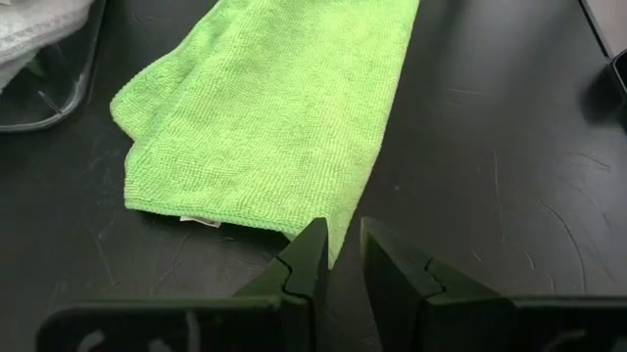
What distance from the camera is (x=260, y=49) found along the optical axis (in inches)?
7.67

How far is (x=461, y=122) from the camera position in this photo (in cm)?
22.5

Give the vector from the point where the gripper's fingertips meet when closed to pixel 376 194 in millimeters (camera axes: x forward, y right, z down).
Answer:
(77, 26, -10)

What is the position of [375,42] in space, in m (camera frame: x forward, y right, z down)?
(0.215, 0.041, -0.093)

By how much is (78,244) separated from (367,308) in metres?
0.144

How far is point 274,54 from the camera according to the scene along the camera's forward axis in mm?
199

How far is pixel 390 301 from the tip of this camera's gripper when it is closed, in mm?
35

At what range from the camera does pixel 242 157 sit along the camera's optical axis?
0.534 ft

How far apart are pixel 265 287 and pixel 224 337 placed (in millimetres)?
25

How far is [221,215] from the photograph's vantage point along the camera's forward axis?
147 millimetres

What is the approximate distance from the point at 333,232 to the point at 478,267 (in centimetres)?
8.7

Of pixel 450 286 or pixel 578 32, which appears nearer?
pixel 450 286

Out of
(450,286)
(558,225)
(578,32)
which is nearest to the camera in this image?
(450,286)

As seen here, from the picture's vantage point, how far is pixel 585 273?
0.178m

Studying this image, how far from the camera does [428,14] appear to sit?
27.7cm

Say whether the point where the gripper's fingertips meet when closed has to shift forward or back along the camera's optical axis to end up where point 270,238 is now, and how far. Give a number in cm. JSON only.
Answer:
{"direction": "forward", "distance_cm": 5.7}

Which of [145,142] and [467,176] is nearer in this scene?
[145,142]

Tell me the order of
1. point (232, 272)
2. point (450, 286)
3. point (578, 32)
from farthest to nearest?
point (578, 32), point (232, 272), point (450, 286)

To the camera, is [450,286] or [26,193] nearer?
[450,286]

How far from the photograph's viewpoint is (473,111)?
232 millimetres

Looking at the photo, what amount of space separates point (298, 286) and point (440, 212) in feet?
0.478

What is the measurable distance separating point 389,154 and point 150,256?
0.484 ft

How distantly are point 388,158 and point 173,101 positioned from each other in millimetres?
131

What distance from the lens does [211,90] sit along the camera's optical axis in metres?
0.175

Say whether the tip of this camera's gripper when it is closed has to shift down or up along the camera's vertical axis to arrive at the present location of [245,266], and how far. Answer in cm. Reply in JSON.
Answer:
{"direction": "down", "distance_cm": 2.4}

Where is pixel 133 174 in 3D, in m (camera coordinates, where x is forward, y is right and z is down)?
(0.154, -0.089, -0.002)

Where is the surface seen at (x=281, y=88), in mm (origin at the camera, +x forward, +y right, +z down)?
(189, -21, -54)
